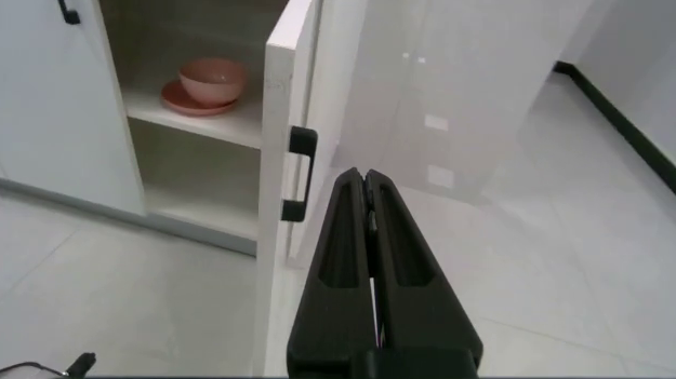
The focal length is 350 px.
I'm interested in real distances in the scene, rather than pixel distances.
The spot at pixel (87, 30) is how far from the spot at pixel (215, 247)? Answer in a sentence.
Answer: The straight-line distance between the spot at pixel (215, 247) and the spot at pixel (87, 30) is 57.2cm.
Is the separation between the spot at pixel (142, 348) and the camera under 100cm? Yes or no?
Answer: Yes
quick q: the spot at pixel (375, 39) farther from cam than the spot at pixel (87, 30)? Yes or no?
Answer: Yes
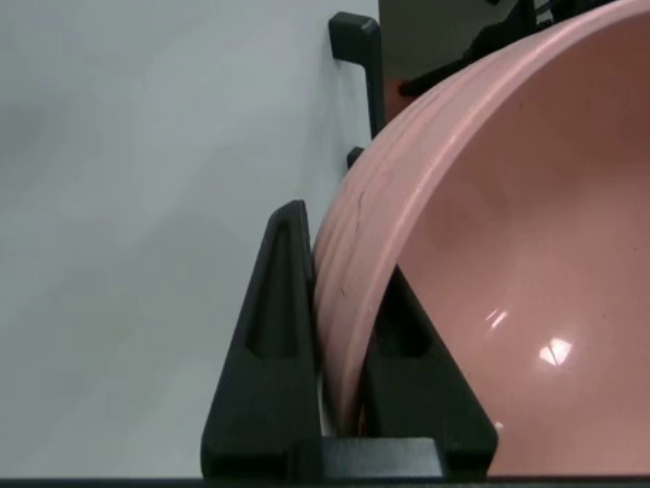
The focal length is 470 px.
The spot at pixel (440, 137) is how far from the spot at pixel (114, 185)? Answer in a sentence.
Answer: The straight-line distance between the spot at pixel (114, 185) and the spot at pixel (440, 137) is 12.1cm.
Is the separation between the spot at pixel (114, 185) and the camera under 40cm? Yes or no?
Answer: Yes
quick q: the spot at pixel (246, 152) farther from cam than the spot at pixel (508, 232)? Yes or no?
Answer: Yes
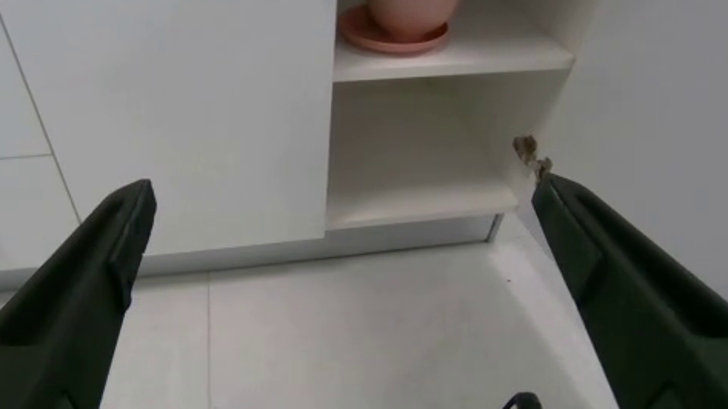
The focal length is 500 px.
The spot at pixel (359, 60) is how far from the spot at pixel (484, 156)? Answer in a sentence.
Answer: The straight-line distance between the spot at pixel (484, 156) and the spot at pixel (359, 60) is 39.8cm.
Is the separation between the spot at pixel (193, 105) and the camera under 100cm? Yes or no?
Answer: Yes
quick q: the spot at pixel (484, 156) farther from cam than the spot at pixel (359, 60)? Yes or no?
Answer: Yes
